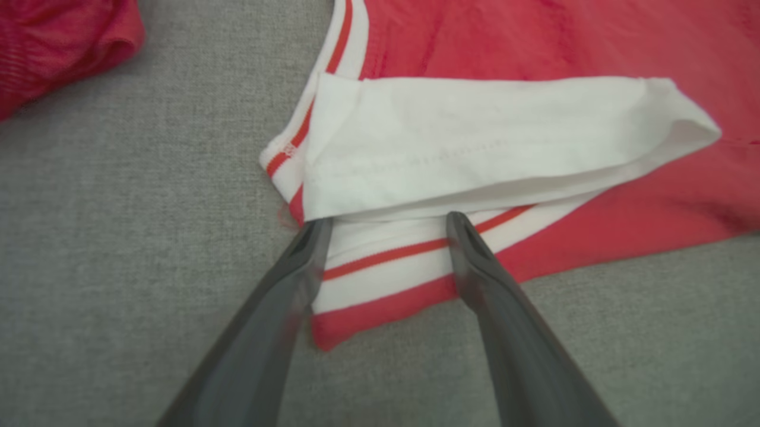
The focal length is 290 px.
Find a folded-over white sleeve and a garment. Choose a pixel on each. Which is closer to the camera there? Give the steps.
Folded-over white sleeve: at (431, 146), depth ≈ 9.8 cm
Garment: at (531, 40), depth ≈ 14.6 cm
Compare the depths: 9.8 < 14.6
Closer: folded-over white sleeve
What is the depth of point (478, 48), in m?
0.136
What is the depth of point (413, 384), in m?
0.093
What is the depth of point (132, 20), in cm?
9.2
